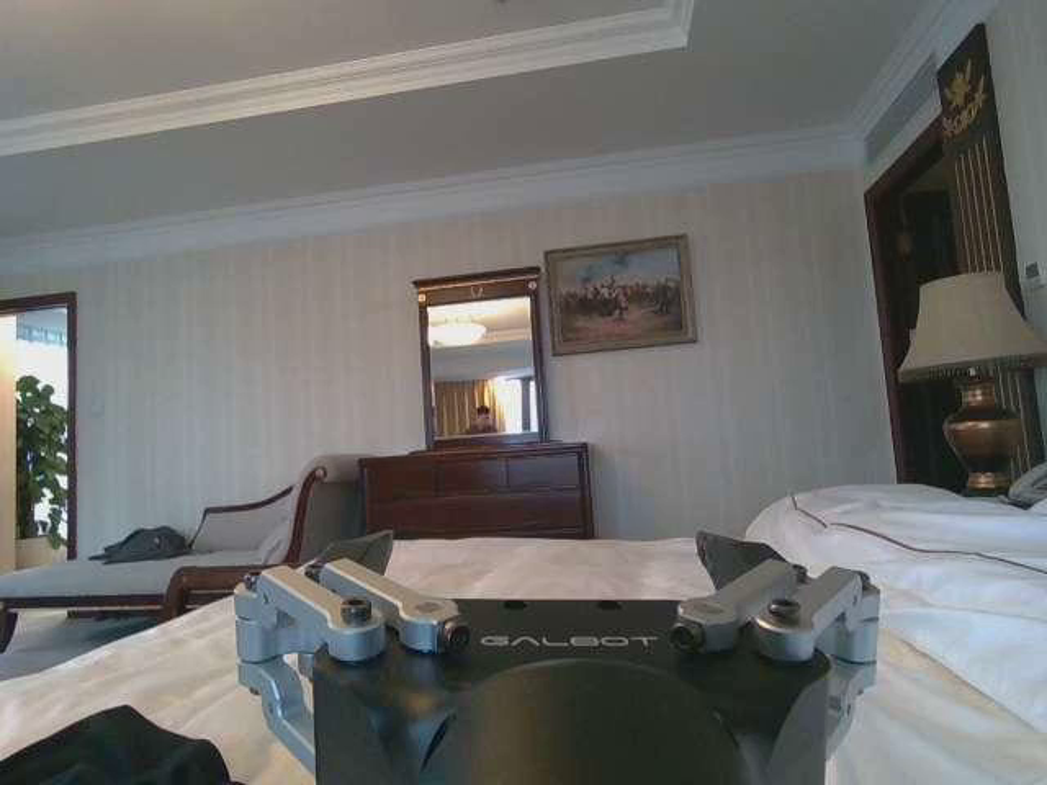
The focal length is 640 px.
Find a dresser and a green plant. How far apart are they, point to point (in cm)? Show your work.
Dresser: at (514, 489), depth ≈ 302.4 cm
Green plant: at (41, 429), depth ≈ 477.4 cm
Gap in the image plane ≈ 355.9 cm
Depth gap = 477.4 - 302.4 = 175.0 cm
Total distance = √(gap in the image plane² + depth gap²) = √(355.9² + 175.0²) = 396.6 cm
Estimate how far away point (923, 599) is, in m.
0.640
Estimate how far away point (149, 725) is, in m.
0.501
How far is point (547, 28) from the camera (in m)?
2.592
